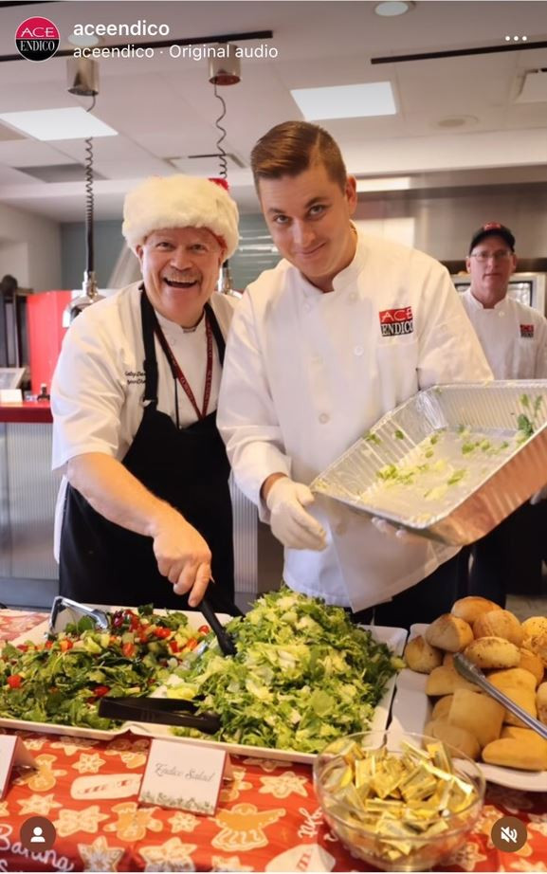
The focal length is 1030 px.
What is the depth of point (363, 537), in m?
2.133
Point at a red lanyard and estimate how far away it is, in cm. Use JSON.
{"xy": [181, 374], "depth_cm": 235.7}
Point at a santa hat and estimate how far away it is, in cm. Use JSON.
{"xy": [180, 209], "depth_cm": 223.2}
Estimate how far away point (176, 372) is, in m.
2.350
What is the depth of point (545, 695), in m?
1.558
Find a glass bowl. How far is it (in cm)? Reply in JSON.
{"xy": [382, 841], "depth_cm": 134.0}
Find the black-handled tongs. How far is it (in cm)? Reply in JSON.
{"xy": [158, 712], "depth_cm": 163.7}
